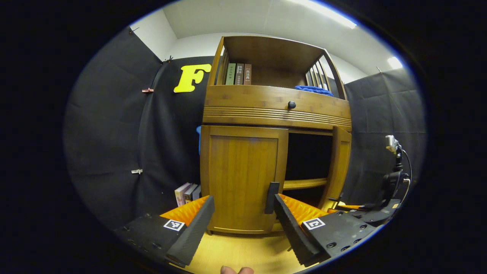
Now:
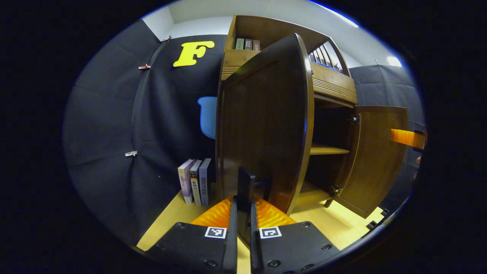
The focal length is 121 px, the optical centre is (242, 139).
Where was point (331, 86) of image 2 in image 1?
[318, 116]
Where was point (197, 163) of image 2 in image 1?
[193, 187]
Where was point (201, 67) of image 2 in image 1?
[199, 93]
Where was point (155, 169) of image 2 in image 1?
[158, 187]
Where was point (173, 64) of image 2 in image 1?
[174, 90]
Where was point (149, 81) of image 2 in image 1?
[153, 105]
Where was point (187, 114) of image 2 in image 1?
[187, 140]
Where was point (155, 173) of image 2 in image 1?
[158, 190]
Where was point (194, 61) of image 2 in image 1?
[193, 88]
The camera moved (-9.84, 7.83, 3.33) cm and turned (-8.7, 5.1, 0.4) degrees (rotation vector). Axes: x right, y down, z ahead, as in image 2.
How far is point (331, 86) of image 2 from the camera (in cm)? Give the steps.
In image 1: (318, 116)
Lens distortion: too large to triangulate
Estimated depth ~ 31.5 cm
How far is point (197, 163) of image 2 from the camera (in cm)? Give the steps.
In image 1: (193, 187)
Lens distortion: too large to triangulate
Estimated depth ~ 56.2 cm
